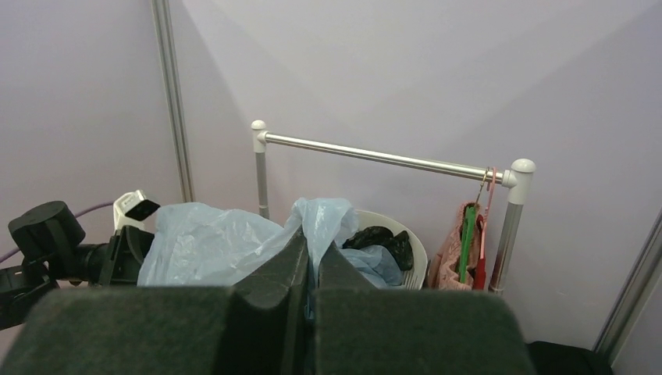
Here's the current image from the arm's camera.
From the lens, the point at (148, 184) is about 1.025 m away.
Looking through the camera, the point at (508, 167) is about 0.684 m away.
The distance of the point at (347, 51) from the point at (200, 17) is about 0.436 m.
Checking the point at (347, 51) against the point at (200, 17), the one with less depth is the point at (347, 51).
Relative to the camera, the point at (567, 245) sits at a depth of 0.682 m.
The point at (610, 69) lies at a distance from the point at (193, 104) of about 0.990 m.
Weighing the point at (193, 104) against the point at (610, 69) for camera distance, the nearer is the point at (610, 69).
The point at (567, 245) and the point at (508, 167) are 0.200 m apart.
